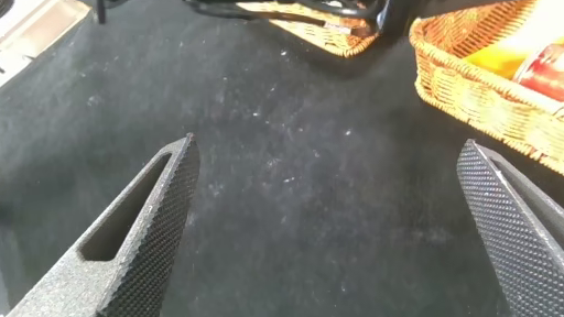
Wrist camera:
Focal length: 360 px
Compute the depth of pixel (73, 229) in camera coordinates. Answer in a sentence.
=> Relative to the camera, pixel (73, 229) sits at a depth of 430 mm.
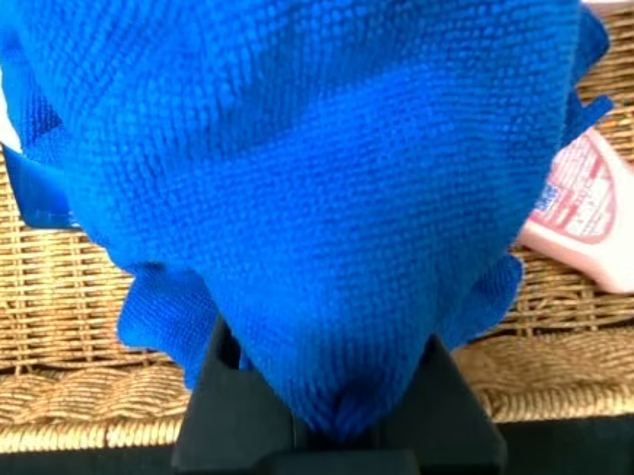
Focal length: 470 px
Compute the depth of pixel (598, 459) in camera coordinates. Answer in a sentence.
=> Relative to the camera, pixel (598, 459) sits at a depth of 233 mm.
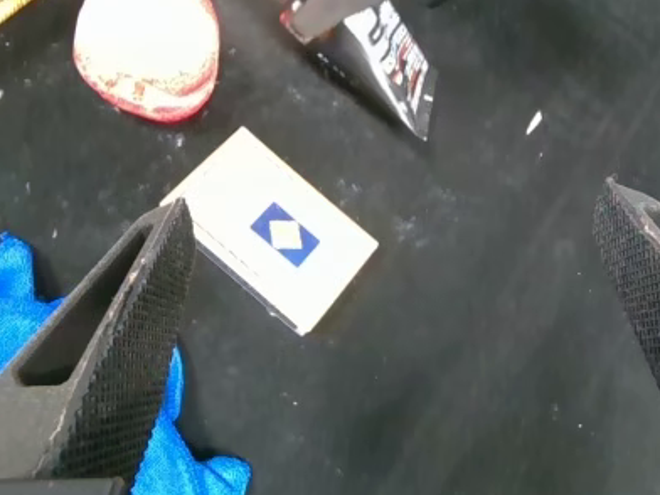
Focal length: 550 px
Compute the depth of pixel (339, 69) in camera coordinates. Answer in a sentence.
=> Relative to the camera, pixel (339, 69) sits at a depth of 318 mm.
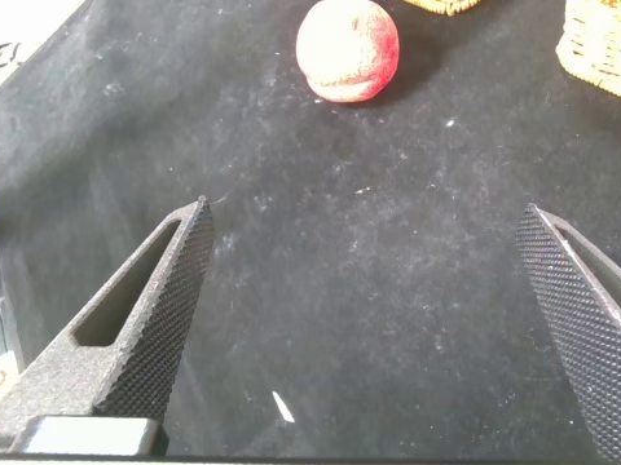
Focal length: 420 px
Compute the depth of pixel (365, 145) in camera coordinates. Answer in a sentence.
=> Relative to the camera, pixel (365, 145) sits at a depth of 302 mm.
